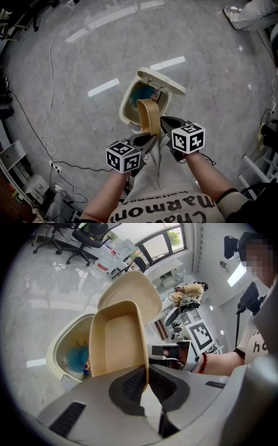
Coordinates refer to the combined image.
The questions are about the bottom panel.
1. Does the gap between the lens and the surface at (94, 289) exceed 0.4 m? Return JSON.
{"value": true}
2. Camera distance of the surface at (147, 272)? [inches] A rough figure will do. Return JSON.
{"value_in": 67}
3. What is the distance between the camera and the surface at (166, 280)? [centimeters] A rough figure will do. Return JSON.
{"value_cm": 180}
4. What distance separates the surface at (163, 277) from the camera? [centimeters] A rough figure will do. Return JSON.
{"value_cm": 165}
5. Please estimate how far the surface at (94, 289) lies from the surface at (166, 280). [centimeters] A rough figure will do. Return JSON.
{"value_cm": 217}
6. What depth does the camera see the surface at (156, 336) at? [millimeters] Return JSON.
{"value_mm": 2024}
